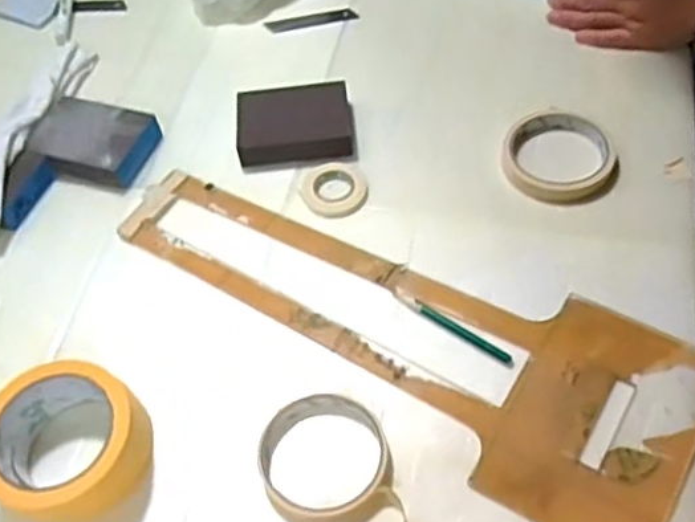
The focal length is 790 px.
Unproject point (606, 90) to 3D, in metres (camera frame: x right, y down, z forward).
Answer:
(0.231, -0.151, 0.697)

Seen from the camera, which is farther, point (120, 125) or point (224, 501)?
point (120, 125)

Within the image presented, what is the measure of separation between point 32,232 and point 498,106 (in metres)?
0.414

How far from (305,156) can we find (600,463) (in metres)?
0.349

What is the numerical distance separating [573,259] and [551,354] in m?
0.092

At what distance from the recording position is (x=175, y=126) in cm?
71.5

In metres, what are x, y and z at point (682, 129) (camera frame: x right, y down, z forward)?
(0.290, -0.114, 0.677)

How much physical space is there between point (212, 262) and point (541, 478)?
299 mm

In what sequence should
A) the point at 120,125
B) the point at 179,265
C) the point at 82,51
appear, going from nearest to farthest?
the point at 179,265 → the point at 120,125 → the point at 82,51

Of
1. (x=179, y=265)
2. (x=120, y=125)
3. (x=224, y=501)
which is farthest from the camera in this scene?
(x=120, y=125)

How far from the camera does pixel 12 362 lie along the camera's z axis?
0.587 meters

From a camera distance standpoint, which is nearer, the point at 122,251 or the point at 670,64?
the point at 122,251

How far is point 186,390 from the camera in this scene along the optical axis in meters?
0.568

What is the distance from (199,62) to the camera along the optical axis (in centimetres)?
77.1

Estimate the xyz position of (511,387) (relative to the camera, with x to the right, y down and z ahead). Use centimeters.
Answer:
(11.4, 8.8, 54.3)

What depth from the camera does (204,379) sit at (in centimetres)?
57.3

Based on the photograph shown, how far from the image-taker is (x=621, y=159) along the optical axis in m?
0.659

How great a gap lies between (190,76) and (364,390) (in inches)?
14.75

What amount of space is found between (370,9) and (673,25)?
286 mm

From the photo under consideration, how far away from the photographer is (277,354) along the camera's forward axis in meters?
0.578

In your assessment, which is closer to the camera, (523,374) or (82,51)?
(523,374)

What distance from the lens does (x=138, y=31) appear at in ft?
2.668

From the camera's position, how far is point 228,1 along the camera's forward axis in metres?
0.790
